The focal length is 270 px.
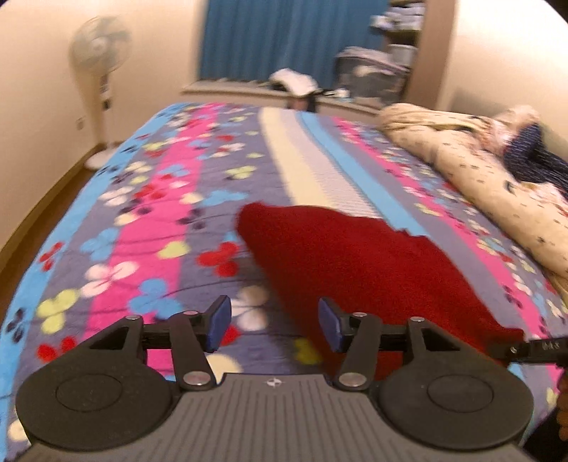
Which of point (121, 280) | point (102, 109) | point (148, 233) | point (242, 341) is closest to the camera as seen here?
point (242, 341)

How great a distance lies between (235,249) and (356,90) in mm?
2221

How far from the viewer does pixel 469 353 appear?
0.197 ft

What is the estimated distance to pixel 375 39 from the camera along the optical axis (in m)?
2.139

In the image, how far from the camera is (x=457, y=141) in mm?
944

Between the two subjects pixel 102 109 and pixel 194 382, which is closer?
pixel 194 382

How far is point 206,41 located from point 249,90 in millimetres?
823

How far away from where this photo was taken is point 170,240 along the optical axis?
0.391m

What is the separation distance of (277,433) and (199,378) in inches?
1.02

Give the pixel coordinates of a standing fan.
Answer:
(101,85)

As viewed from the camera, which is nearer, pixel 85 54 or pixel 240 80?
pixel 85 54

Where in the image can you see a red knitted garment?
(358, 263)

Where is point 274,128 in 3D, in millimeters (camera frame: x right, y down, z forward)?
(-11, -454, 1043)

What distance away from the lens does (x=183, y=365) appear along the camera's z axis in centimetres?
6.4

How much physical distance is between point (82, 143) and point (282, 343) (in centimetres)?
204.3

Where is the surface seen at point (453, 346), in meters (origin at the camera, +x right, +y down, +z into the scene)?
(0.060, 0.037, 0.070)

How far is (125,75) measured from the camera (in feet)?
4.822

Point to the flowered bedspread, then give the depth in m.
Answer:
[149,220], 0.419 m

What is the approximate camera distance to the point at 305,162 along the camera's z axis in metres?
0.750

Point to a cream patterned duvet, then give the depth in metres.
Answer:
(471, 185), 0.795 metres

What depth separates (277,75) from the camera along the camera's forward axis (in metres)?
1.900
